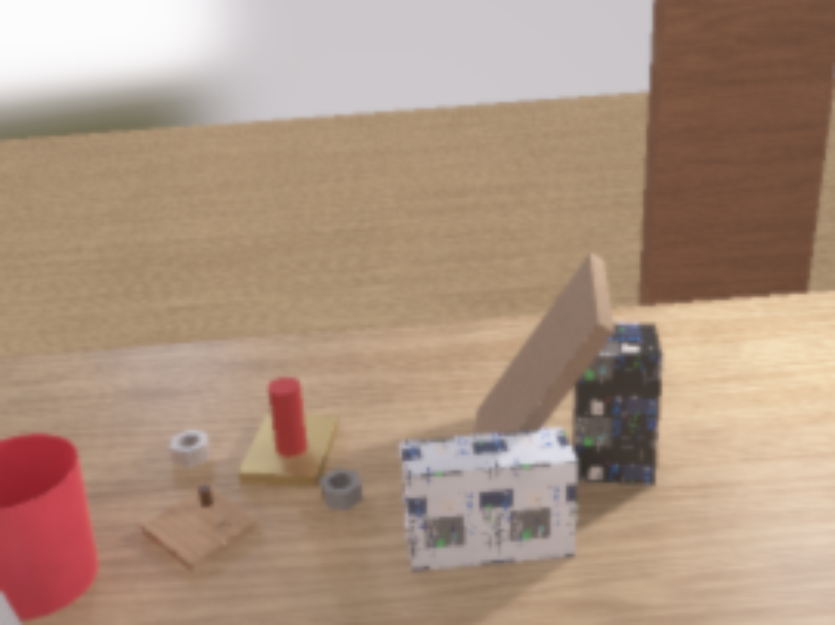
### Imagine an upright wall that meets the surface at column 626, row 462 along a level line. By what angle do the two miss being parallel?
0°

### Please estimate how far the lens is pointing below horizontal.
27°

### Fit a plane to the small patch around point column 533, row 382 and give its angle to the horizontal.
59°

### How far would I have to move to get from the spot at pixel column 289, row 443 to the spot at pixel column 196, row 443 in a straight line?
10.2 centimetres

